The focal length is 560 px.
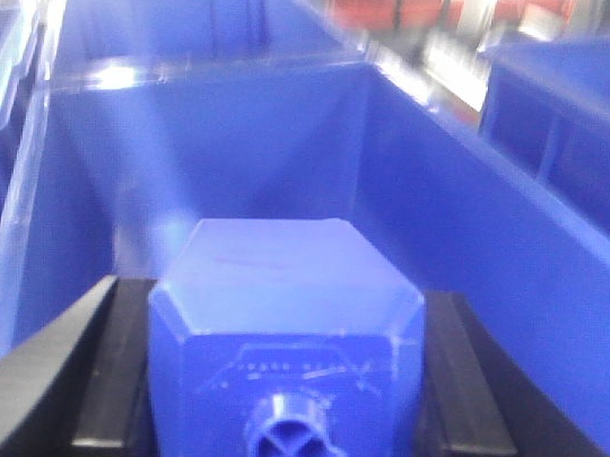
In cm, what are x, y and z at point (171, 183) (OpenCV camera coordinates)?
(-14.3, -4.8, 58.6)

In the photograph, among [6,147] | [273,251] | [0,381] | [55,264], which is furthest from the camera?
[6,147]

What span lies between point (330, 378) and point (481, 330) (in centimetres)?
3.6

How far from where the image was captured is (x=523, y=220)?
0.396 meters

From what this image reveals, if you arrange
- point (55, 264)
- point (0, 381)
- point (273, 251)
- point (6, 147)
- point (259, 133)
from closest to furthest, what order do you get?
point (0, 381)
point (273, 251)
point (55, 264)
point (6, 147)
point (259, 133)

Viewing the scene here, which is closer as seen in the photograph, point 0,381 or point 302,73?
point 0,381

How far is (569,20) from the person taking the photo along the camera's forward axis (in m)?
1.073

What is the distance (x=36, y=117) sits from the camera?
1.514 feet

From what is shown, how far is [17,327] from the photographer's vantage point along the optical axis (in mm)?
280

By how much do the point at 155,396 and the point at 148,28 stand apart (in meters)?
0.913

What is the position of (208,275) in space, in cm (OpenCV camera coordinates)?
(-1.6, 0.8, 9.2)

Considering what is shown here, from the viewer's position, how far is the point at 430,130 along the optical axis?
48.6 centimetres

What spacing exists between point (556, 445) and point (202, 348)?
0.048 metres

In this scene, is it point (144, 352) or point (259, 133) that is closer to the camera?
point (144, 352)

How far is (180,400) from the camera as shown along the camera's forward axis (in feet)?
0.262

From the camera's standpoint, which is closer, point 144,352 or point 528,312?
point 144,352

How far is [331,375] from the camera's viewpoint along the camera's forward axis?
82 mm

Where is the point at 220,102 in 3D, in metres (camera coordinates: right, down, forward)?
(-0.085, -0.128, 0.554)

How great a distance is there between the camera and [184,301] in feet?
0.276

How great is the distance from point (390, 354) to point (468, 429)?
1.4 centimetres

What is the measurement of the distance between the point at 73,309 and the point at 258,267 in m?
0.035

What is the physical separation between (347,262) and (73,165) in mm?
472

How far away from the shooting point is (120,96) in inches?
20.58
